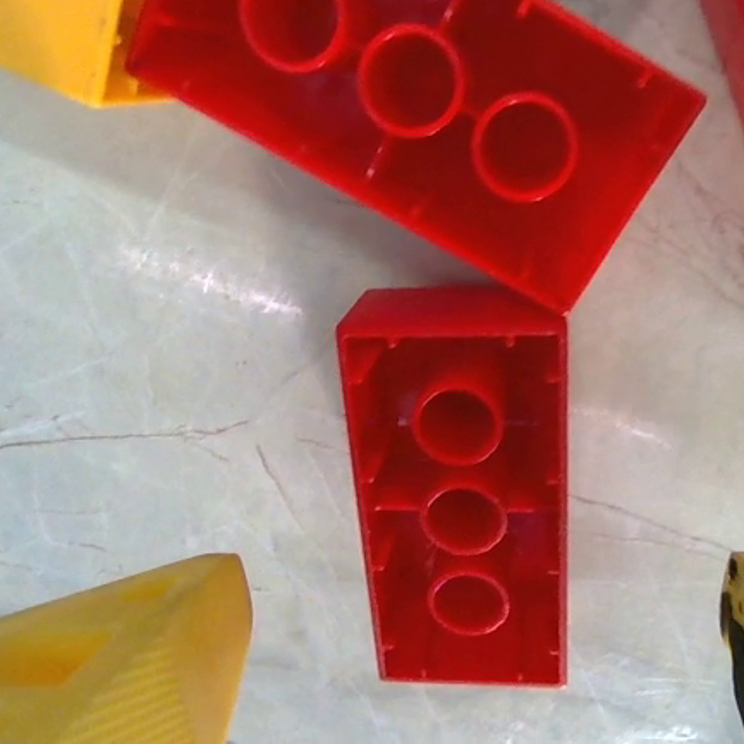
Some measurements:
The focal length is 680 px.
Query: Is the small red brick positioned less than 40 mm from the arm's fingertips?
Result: Yes.
